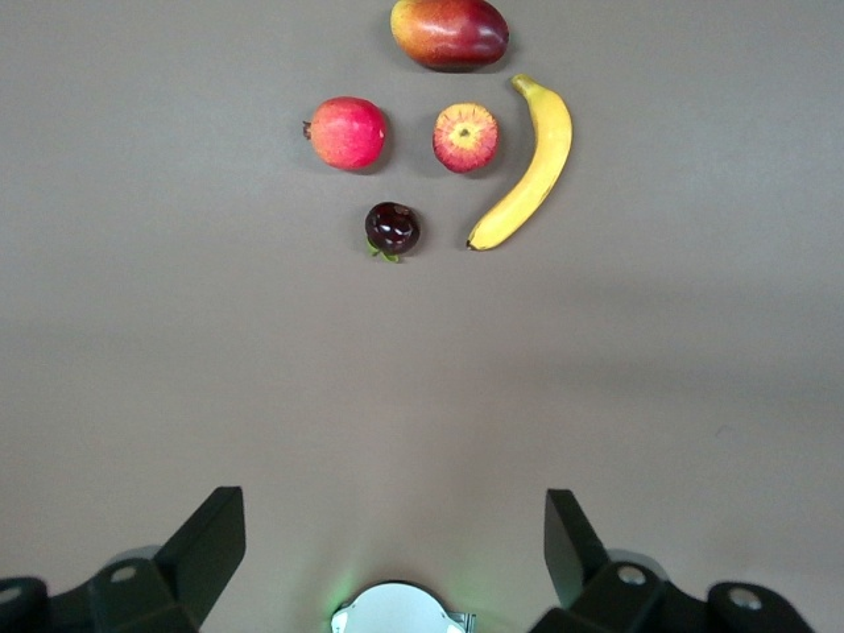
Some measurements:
Question: For the hand to aim right at the apple at pixel (466, 137), up or down according to its camera?
Answer: up

Question: How far must I push the gripper forward so the fingertips line up with the apple at pixel (466, 137)? Answer in millimeters.
Answer: 371 millimetres

Question: How far must I translate sideways so my jaws align with the apple at pixel (466, 137)? Answer in millimeters.
Answer: 50 millimetres right

